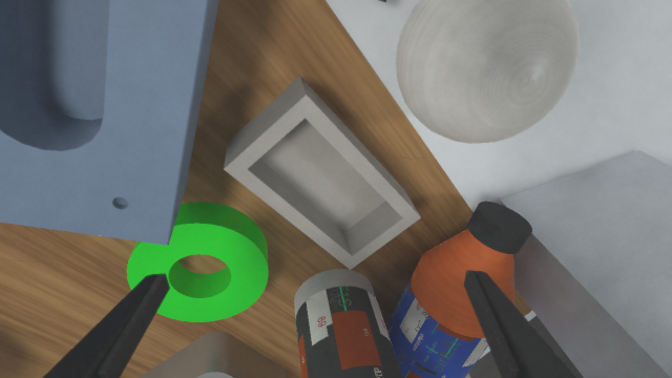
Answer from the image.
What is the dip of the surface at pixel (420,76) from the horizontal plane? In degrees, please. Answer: 64
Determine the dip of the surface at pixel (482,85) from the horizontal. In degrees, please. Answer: 23
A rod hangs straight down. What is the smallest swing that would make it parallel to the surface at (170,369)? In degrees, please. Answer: 0
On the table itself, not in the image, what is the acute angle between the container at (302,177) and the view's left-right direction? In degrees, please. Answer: 50
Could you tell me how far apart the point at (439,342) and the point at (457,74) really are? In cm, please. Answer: 15
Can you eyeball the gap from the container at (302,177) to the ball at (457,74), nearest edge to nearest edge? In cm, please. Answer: 3
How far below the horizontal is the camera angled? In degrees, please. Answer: 56
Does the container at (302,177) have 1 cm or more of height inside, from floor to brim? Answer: Yep.
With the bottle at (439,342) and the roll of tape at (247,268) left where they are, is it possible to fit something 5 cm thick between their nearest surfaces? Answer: Yep.
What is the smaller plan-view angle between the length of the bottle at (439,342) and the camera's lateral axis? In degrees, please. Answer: 74
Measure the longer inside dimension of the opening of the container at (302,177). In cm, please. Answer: 7
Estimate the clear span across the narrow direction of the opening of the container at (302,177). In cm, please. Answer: 3
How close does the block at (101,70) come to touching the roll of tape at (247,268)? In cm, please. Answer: 1
